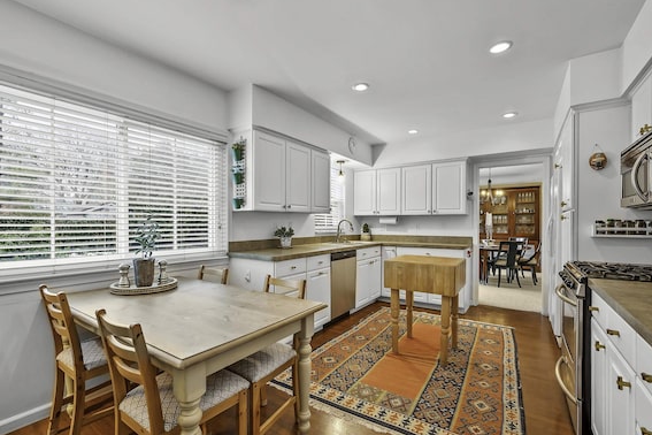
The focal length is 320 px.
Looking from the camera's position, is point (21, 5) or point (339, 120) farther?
point (339, 120)

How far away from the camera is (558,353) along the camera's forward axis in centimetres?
312

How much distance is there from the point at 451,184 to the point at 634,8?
9.20ft

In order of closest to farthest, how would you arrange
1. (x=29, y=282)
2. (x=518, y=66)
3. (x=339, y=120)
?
(x=29, y=282) < (x=518, y=66) < (x=339, y=120)

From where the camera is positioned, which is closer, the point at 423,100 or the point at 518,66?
the point at 518,66

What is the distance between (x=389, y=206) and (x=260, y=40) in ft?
11.3

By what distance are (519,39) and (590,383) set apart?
2.32 meters

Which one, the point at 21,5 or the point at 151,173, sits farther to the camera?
the point at 151,173

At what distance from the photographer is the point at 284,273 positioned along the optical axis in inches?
123

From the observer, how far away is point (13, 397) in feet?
6.02

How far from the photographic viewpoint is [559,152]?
353 centimetres

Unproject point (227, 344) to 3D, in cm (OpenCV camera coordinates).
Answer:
(-42, 53, 130)

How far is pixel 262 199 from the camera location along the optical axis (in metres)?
3.31

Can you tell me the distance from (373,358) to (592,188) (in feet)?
7.44

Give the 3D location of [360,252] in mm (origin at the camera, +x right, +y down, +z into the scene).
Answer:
(474, 495, 4446)

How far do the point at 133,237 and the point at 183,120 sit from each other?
115cm

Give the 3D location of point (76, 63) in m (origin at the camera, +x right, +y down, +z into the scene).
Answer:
(-1.76, -1.08, 2.15)

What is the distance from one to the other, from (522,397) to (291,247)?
2612 millimetres

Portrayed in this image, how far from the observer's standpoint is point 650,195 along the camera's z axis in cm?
176

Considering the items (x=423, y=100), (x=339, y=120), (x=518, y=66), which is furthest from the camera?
(x=339, y=120)

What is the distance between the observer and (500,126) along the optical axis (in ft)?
14.6

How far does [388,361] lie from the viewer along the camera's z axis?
2.83 m

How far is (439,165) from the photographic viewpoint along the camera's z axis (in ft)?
15.9
